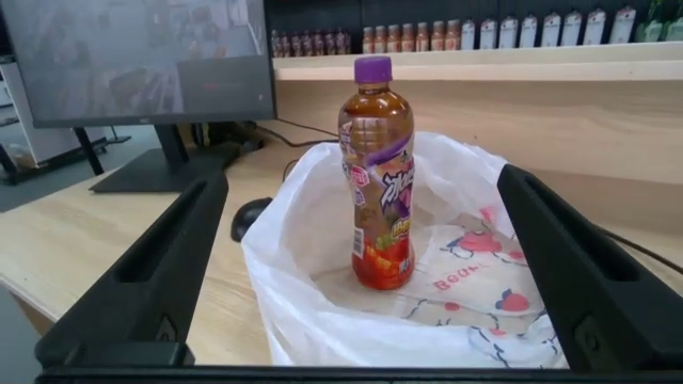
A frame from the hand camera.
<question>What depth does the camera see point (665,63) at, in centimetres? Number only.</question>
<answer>34.9</answer>
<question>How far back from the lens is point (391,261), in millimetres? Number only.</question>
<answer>343</answer>
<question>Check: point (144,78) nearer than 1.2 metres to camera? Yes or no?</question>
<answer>Yes.</answer>
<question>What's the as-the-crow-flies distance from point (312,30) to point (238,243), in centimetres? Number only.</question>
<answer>200.1</answer>
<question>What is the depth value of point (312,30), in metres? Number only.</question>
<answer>2.146</answer>
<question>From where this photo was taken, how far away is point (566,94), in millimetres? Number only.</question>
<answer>490</answer>
